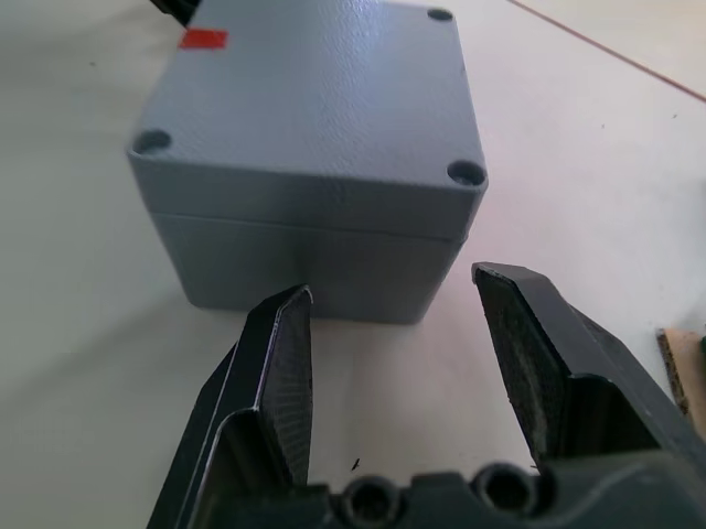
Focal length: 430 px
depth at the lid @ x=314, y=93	0.09 m
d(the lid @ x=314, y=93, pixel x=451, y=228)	0.04 m
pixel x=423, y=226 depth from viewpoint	0.08 m
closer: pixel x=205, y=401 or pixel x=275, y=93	Pixel x=205, y=401
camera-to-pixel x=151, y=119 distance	0.08 m
